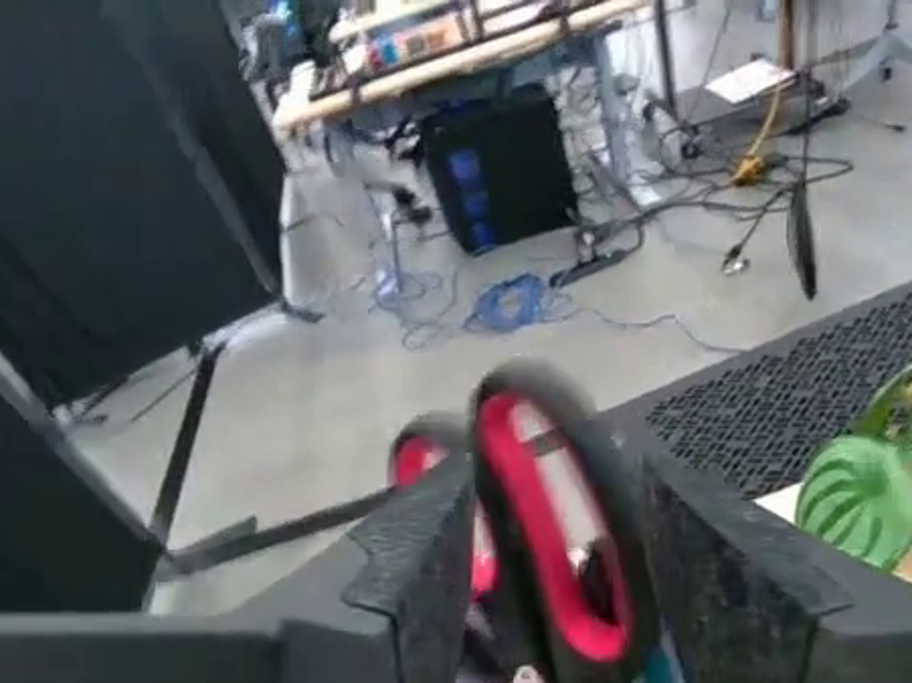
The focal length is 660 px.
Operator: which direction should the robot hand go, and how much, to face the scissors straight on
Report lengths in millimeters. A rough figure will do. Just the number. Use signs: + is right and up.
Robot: (+3, -44)
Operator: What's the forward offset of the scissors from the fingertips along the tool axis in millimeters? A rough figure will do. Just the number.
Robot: 18
